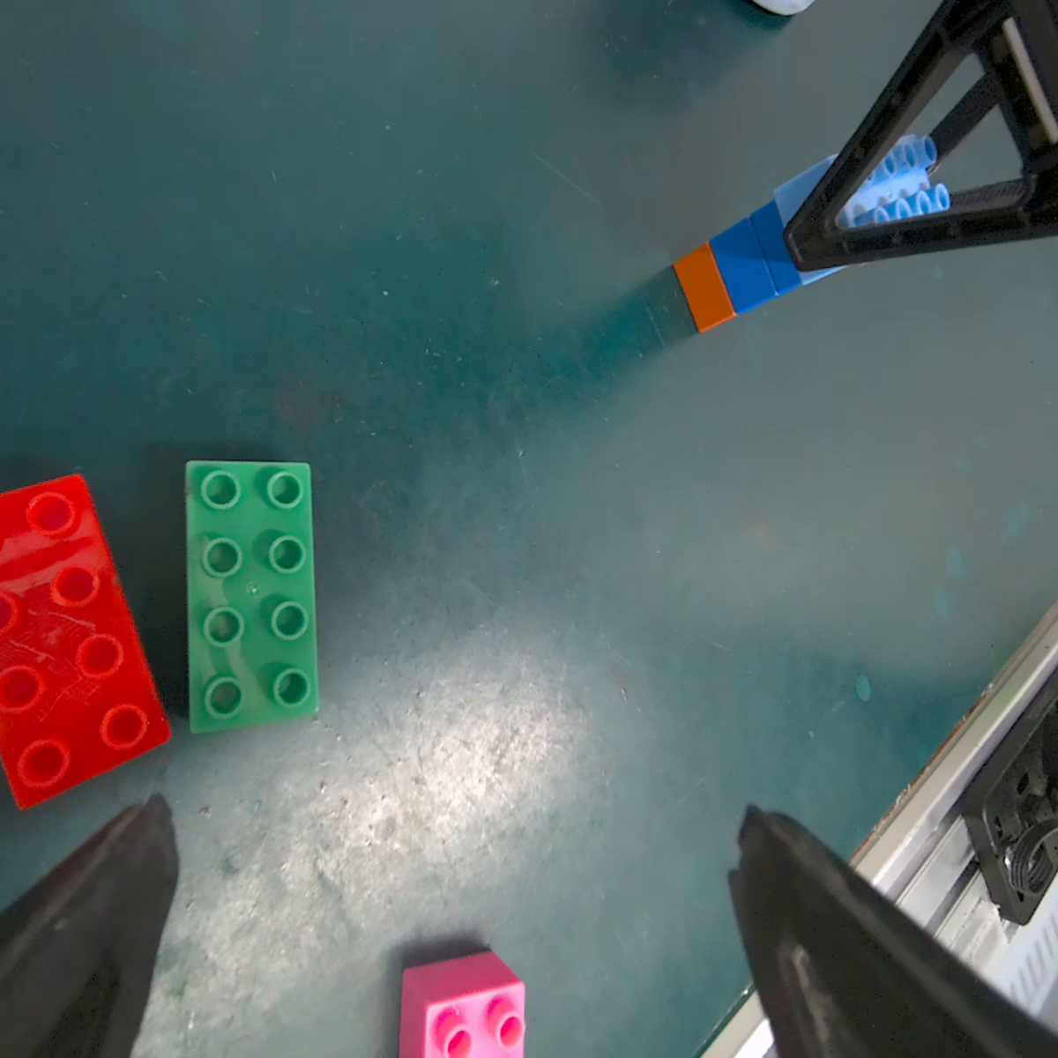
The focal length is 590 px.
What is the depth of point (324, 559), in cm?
17.9
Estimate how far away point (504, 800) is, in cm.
19.5
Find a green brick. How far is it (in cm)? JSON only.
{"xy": [250, 596], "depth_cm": 15.1}
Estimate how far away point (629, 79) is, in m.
0.26
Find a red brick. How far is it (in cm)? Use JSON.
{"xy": [45, 640], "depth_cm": 13.2}
